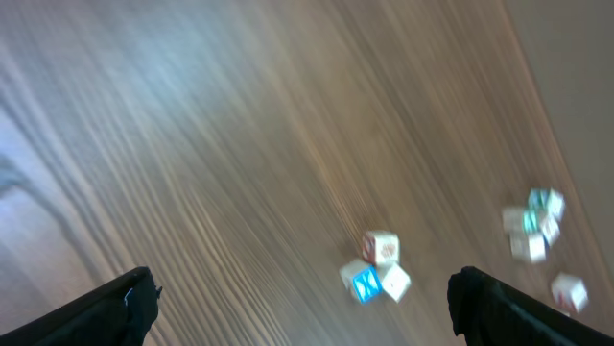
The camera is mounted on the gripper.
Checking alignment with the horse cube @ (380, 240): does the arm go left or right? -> Right
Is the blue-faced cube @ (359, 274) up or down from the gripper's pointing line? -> Down
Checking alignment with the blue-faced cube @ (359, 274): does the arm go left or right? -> Right
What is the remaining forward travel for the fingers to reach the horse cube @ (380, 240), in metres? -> About 0.208 metres
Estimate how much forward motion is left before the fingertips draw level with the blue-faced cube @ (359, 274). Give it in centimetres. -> About 18.5 centimetres
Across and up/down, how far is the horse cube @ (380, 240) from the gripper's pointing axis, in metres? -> 0.082 metres right, 0.147 metres down
